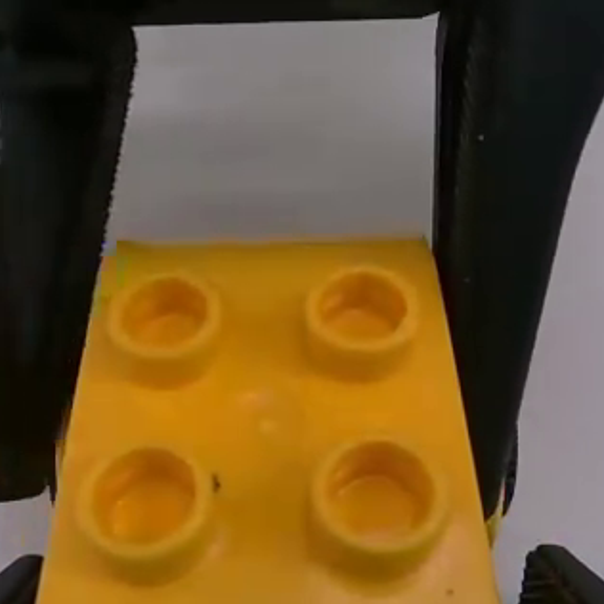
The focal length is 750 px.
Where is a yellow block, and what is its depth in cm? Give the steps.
Location: (266, 603)
Endpoints: (56, 508), (480, 508)
Span in pixels = 480 - 56 = 424 px
Physical span ≈ 3.3 cm
Distance from the camera = focal length · physical span / span in pixels = 750 · 3.3 / 424 = 5.8 cm
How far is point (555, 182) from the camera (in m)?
0.065
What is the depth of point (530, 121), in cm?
6.3
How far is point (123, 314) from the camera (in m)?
0.067
